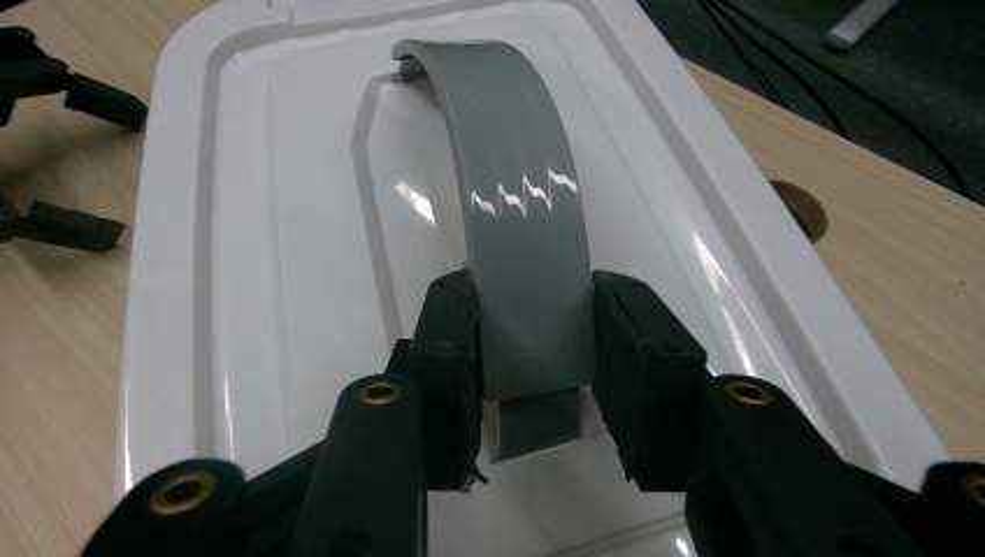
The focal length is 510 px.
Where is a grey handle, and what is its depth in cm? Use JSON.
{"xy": [519, 233], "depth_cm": 9.7}
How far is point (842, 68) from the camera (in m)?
1.32
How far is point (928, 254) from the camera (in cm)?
28.9
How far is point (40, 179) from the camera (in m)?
0.31
